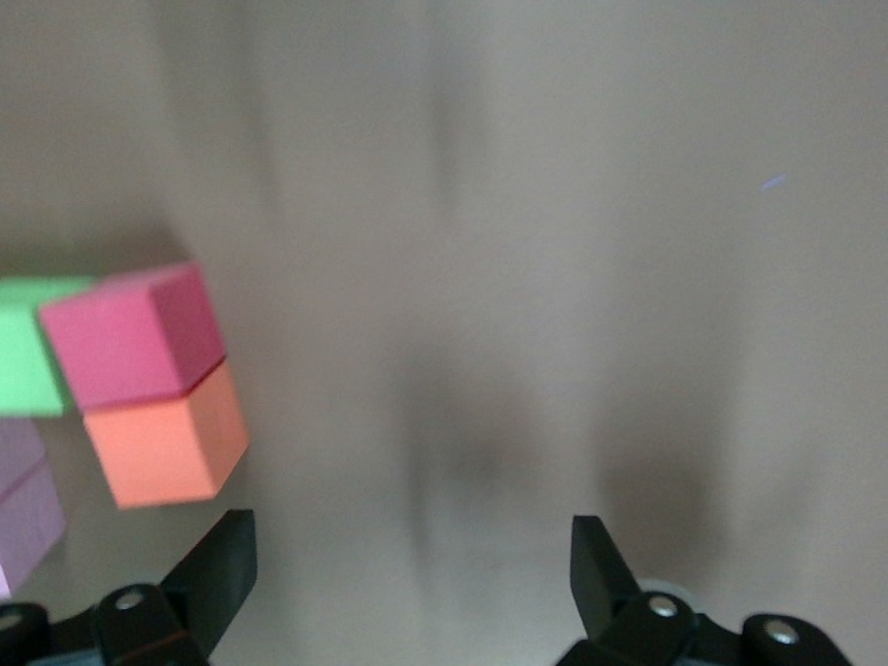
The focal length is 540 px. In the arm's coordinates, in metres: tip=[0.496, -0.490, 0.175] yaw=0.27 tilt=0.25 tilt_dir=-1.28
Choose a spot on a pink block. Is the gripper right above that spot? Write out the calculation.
Pink block: pixel (136, 339)
Spot straight below the gripper: (429, 338)
Error right in the image ≈ -0.152 m
Error up in the image ≈ 0.022 m
Image right, in the arm's axes = (cos(yaw), sin(yaw)) = (cos(0.27), sin(0.27)) = (0.964, 0.267)
Image up, in the arm's axes = (-sin(yaw), cos(yaw)) = (-0.267, 0.964)
Move = error right × image right + error up × image up = -0.152 × (0.964, 0.267) + 0.022 × (-0.267, 0.964) = (-0.152, -0.019) m
Goal = tip + move = (0.496, -0.490) + (-0.152, -0.019) = (0.344, -0.509) m
Length of the move = √((-0.152)² + (-0.019)²) = 0.153 m
Lined up (within 0.02 m)? 0.153 ≥ 0.02, so no
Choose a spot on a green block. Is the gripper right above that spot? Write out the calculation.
Green block: pixel (32, 380)
Spot straight below the gripper: (429, 338)
Error right in the image ≈ -0.212 m
Error up in the image ≈ 0.000 m
Image right, in the arm's axes = (cos(yaw), sin(yaw)) = (cos(0.27), sin(0.27)) = (0.964, 0.267)
Image up, in the arm's axes = (-sin(yaw), cos(yaw)) = (-0.267, 0.964)
Move = error right × image right + error up × image up = -0.212 × (0.964, 0.267) + 0.000 × (-0.267, 0.964) = (-0.204, -0.057) m
Goal = tip + move = (0.496, -0.490) + (-0.204, -0.057) = (0.292, -0.547) m
Length of the move = √((-0.204)² + (-0.057)²) = 0.212 m
Lined up (within 0.02 m)? 0.212 ≥ 0.02, so no
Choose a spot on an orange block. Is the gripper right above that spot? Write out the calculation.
Orange block: pixel (168, 451)
Spot straight below the gripper: (429, 338)
Error right in the image ≈ -0.146 m
Error up in the image ≈ -0.044 m
Image right, in the arm's axes = (cos(yaw), sin(yaw)) = (cos(0.27), sin(0.27)) = (0.964, 0.267)
Image up, in the arm's axes = (-sin(yaw), cos(yaw)) = (-0.267, 0.964)
Move = error right × image right + error up × image up = -0.146 × (0.964, 0.267) + (-0.044) × (-0.267, 0.964) = (-0.129, -0.081) m
Goal = tip + move = (0.496, -0.490) + (-0.129, -0.081) = (0.367, -0.571) m
Length of the move = √((-0.129)² + (-0.081)²) = 0.152 m
Lined up (within 0.02 m)? 0.152 ≥ 0.02, so no
